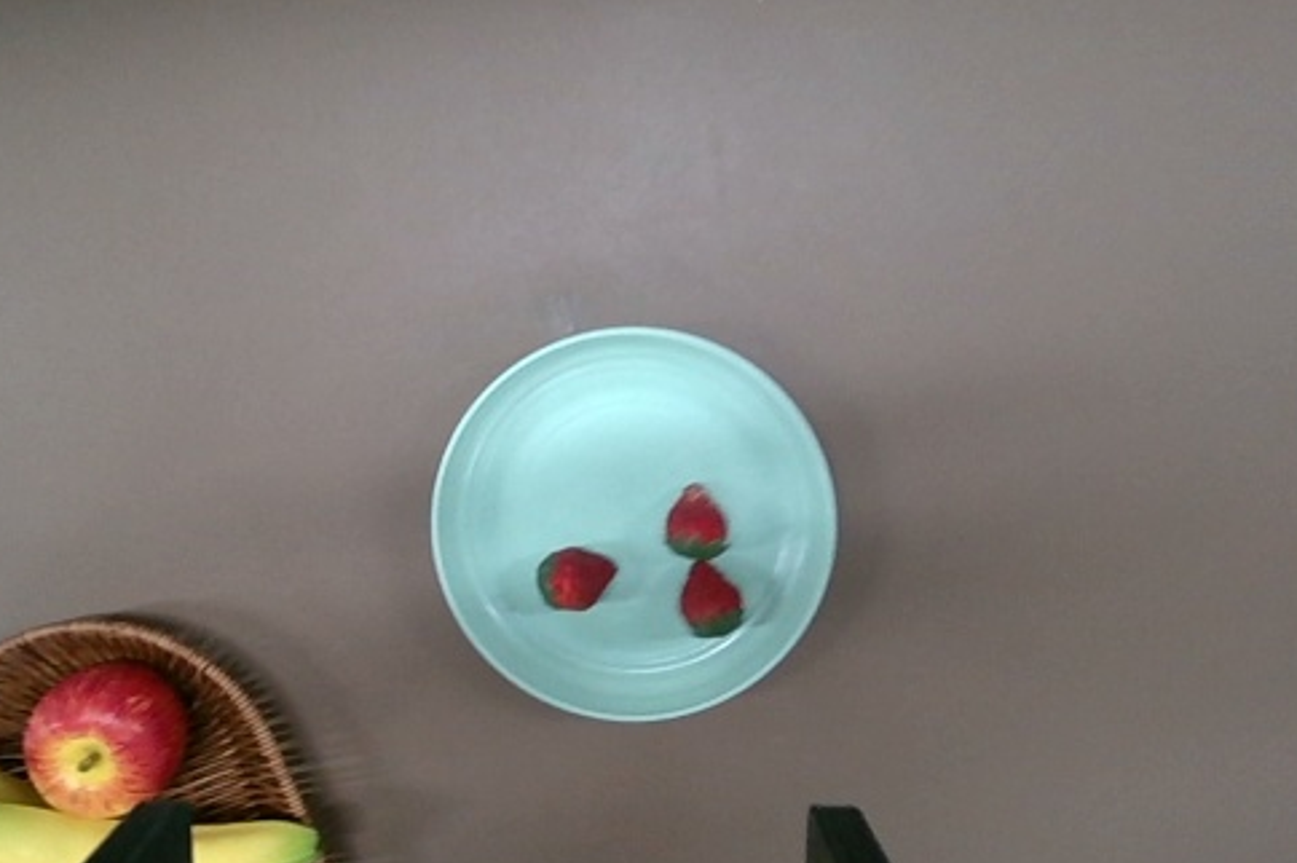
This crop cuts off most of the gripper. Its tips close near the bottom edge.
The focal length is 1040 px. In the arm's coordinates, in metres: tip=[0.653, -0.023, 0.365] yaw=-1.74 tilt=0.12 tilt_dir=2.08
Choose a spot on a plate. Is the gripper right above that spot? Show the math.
Plate: at (588, 438)
Going straight down, the gripper lands at: (615, 440)
Offset right in the picture: about -0.014 m
Offset up in the picture: about 0.002 m
Picture right, in the arm's axes = (cos(yaw), sin(yaw)) = (cos(-1.74), sin(-1.74)) = (-0.168, -0.986)
Picture up, in the arm's axes = (-sin(yaw), cos(yaw)) = (0.986, -0.168)
Move = offset right * picture right + offset up * picture up = -0.014 * (-0.168, -0.986) + 0.002 * (0.986, -0.168) = (0.004, 0.013) m
Goal = tip + move = (0.653, -0.023) + (0.004, 0.013) = (0.657, -0.010) m
Distance to move = sqrt(0.004^2 + 0.013^2) = 0.014 m
Lined up (within 0.02 m)? 0.014 < 0.02, so yes
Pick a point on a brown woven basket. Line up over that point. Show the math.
Brown woven basket: at (242, 773)
Going straight down, the gripper lands at: (615, 440)
Offset right in the picture: about -0.203 m
Offset up in the picture: about -0.179 m
Picture right, in the arm's axes = (cos(yaw), sin(yaw)) = (cos(-1.74), sin(-1.74)) = (-0.168, -0.986)
Picture up, in the arm's axes = (-sin(yaw), cos(yaw)) = (0.986, -0.168)
Move = offset right * picture right + offset up * picture up = -0.203 * (-0.168, -0.986) + (-0.179) * (0.986, -0.168) = (-0.142, 0.230) m
Goal = tip + move = (0.653, -0.023) + (-0.142, 0.230) = (0.511, 0.207) m
Distance to move = sqrt((-0.142)^2 + 0.230^2) = 0.270 m
Lined up already (within 0.02 m)? 0.270 >= 0.02, so no
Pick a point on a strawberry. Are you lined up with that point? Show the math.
Strawberry: at (711, 604)
Going straight down, the gripper lands at: (615, 440)
Offset right in the picture: about 0.048 m
Offset up in the picture: about -0.077 m
Picture right, in the arm's axes = (cos(yaw), sin(yaw)) = (cos(-1.74), sin(-1.74)) = (-0.168, -0.986)
Picture up, in the arm's axes = (-sin(yaw), cos(yaw)) = (0.986, -0.168)
Move = offset right * picture right + offset up * picture up = 0.048 * (-0.168, -0.986) + (-0.077) * (0.986, -0.168) = (-0.084, -0.034) m
Goal = tip + move = (0.653, -0.023) + (-0.084, -0.034) = (0.569, -0.057) m
Distance to move = sqrt((-0.084)^2 + (-0.034)^2) = 0.091 m
Lined up (within 0.02 m)? 0.091 >= 0.02, so no
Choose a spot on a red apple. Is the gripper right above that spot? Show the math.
Red apple: at (105, 733)
Going straight down, the gripper lands at: (615, 440)
Offset right in the picture: about -0.245 m
Offset up in the picture: about -0.132 m
Picture right, in the arm's axes = (cos(yaw), sin(yaw)) = (cos(-1.74), sin(-1.74)) = (-0.168, -0.986)
Picture up, in the arm's axes = (-sin(yaw), cos(yaw)) = (0.986, -0.168)
Move = offset right * picture right + offset up * picture up = -0.245 * (-0.168, -0.986) + (-0.132) * (0.986, -0.168) = (-0.089, 0.264) m
Goal = tip + move = (0.653, -0.023) + (-0.089, 0.264) = (0.564, 0.241) m
Distance to move = sqrt((-0.089)^2 + 0.264^2) = 0.279 m
Lined up (within 0.02 m)? 0.279 >= 0.02, so no
